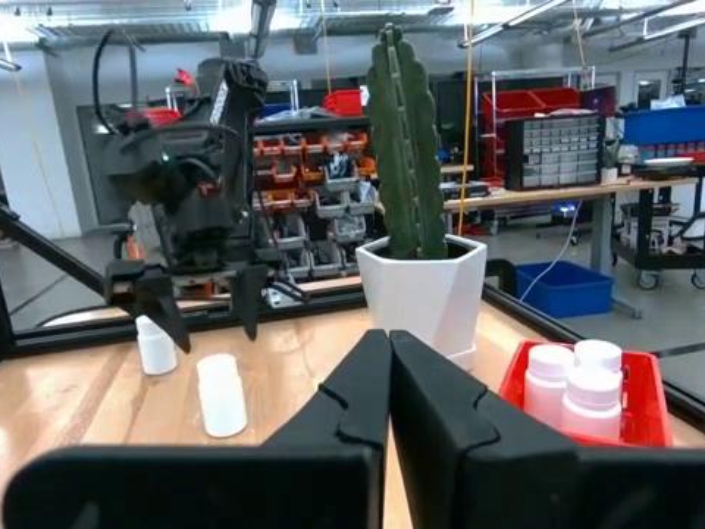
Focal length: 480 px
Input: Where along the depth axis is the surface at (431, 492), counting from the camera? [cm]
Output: Depth: 7.3cm.
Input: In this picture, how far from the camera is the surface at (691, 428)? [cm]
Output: 40.0cm.
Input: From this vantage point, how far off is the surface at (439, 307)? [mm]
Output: 489mm from the camera.
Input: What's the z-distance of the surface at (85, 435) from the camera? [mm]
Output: Approximately 451mm.
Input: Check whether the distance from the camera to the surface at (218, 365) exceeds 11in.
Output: yep
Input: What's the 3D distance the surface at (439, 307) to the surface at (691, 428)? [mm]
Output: The distance is about 231mm.
